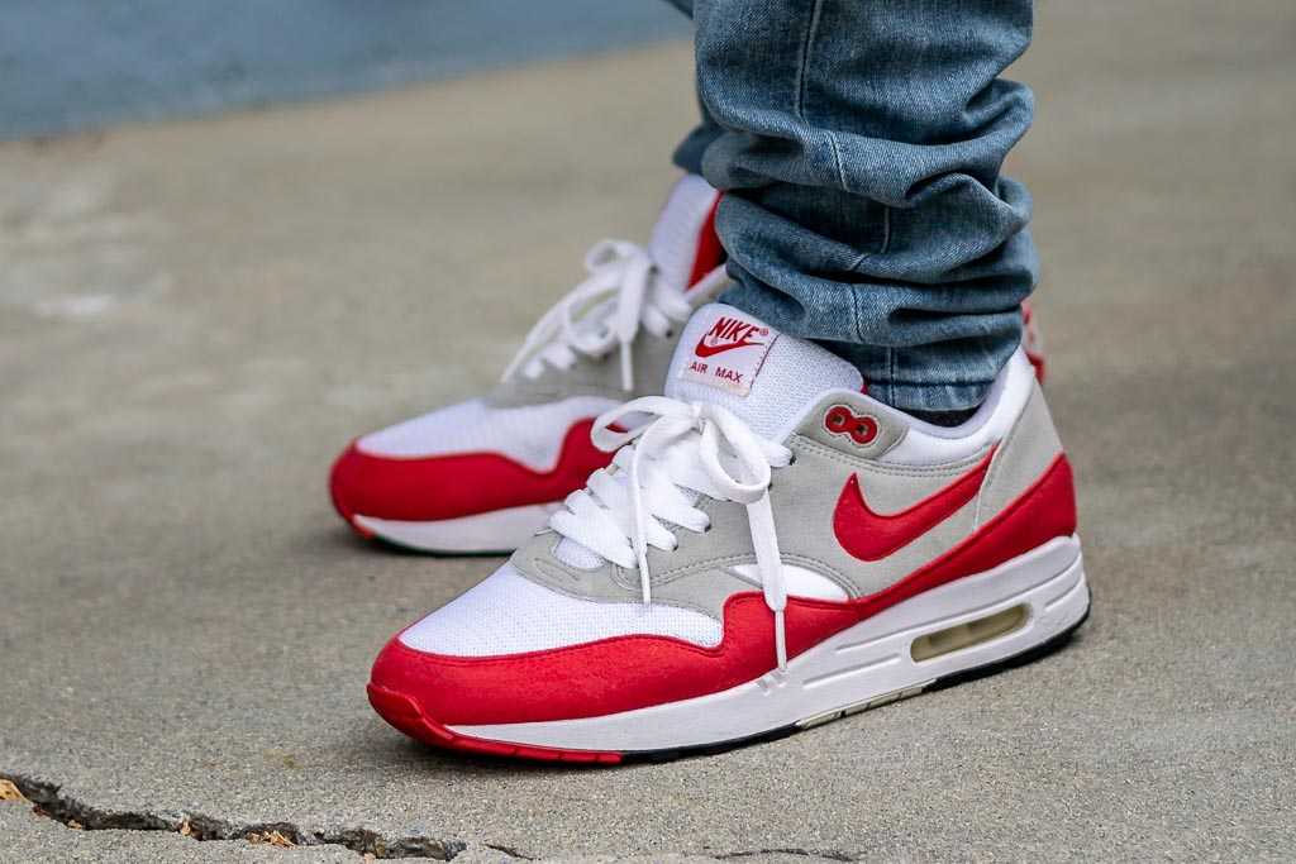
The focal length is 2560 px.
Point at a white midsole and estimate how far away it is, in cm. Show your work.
Position in the image: (844, 666)
Opposite edges: (454, 728), (1087, 588)
Apparent span = sqrt((1087 - 454)^2 + (728 - 588)^2) = 648 px
Actual span: about 22.4 cm
Depth = focal length * actual span / apparent span = 2560 * 22.4 / 648 = 88.5 cm
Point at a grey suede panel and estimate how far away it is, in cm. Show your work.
Position in the image: (815, 515)
Opposite edges: (528, 577), (1061, 444)
Apparent span = sqrt((1061 - 528)^2 + (577 - 444)^2) = 549 px
Actual span: about 18.8 cm
Depth = focal length * actual span / apparent span = 2560 * 18.8 / 549 = 87.7 cm
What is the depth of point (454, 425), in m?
1.070
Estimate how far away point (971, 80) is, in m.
0.870
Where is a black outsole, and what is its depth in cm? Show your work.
Position in the image: (789, 731)
Opposite edges: (622, 762), (1087, 617)
Apparent span = sqrt((1087 - 622)^2 + (762 - 617)^2) = 487 px
Actual span: about 17.4 cm
Depth = focal length * actual span / apparent span = 2560 * 17.4 / 487 = 91.5 cm
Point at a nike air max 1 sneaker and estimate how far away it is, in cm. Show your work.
Position in the image: (752, 563)
Opposite edges: (368, 688), (1068, 466)
Apparent span = sqrt((1068 - 368)^2 + (688 - 466)^2) = 734 px
Actual span: about 25.0 cm
Depth = focal length * actual span / apparent span = 2560 * 25.0 / 734 = 87.2 cm
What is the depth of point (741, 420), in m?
0.873
